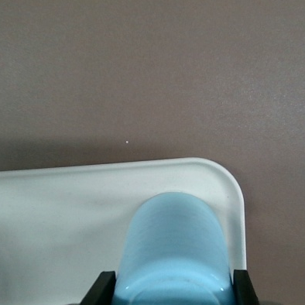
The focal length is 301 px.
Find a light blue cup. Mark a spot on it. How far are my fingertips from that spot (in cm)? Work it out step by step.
Where the fingertips would meet: at (174, 284), depth ≈ 16.4 cm
Light blue cup: at (172, 276), depth ≈ 12.8 cm
Ahead = object depth − fingertip depth = 12.8 − 16.4 = -3.6 cm
Right of the fingertips ≈ 0.1 cm
Down from the fingertips ≈ -1.7 cm
Straight-line distance = √(ahead² + right² + down²) = √((-3.6)² + 0.1² + (-1.7)²) = 4.0 cm
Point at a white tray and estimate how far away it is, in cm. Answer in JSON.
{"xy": [37, 214], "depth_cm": 19.8}
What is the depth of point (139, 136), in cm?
19.8
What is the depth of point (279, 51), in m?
0.198
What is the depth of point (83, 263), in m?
0.205
